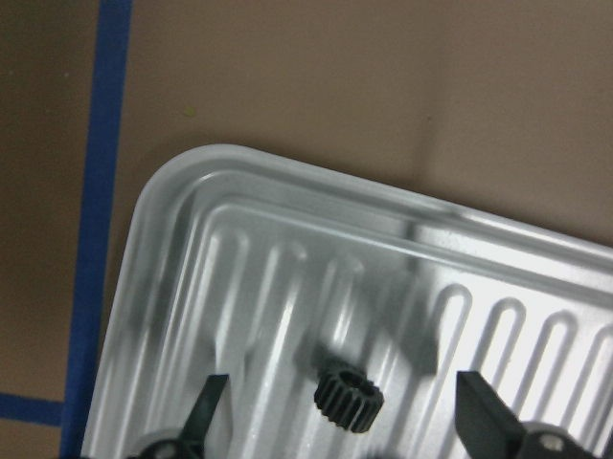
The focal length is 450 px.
Q1. What's the range from the camera to the spot at [75, 436]?
A1. 0.161 m.

Q2. Give the depth of the spot at [397, 123] relative to the camera.
A2. Close to 0.148 m.

Q3. Straight-line distance, the spot at [397, 123] to the spot at [298, 321]?
A3. Approximately 0.075 m.

Q4. Where along the depth axis is the spot at [354, 342], counting from the camera?
A4. Its depth is about 0.157 m.

